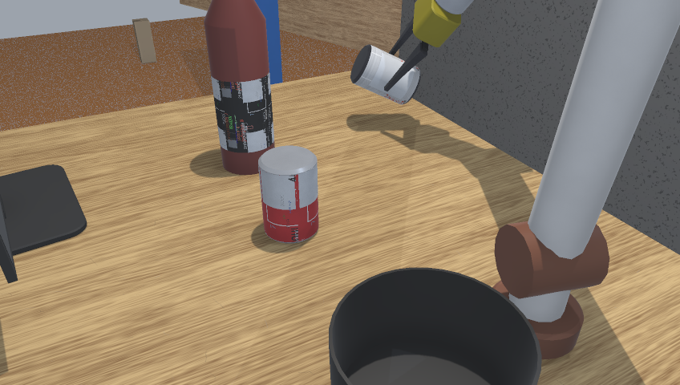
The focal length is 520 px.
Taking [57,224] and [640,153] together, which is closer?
[57,224]

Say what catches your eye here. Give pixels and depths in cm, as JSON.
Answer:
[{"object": "can", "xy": [381, 72], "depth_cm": 91.3}]

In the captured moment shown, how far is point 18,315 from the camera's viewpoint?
574mm

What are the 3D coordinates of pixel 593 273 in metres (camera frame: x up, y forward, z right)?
(-0.075, 0.484, 0.235)

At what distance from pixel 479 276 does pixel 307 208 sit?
0.746 feet

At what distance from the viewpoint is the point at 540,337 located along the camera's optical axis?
50.6cm

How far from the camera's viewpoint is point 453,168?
2.816 feet

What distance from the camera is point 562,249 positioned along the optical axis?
0.468 metres

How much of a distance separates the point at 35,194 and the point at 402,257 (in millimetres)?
544

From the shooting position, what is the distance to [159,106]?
42.43 inches

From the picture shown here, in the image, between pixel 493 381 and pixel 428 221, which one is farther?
pixel 428 221

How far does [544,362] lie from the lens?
520 millimetres

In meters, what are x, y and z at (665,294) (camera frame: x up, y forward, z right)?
(-0.118, 0.604, 0.376)

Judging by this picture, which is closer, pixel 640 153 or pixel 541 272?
pixel 541 272

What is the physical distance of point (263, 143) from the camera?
0.822m

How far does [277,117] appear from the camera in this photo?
1.030 m

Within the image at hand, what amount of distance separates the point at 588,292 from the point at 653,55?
1.096ft

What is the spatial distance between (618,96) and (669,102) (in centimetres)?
45.8
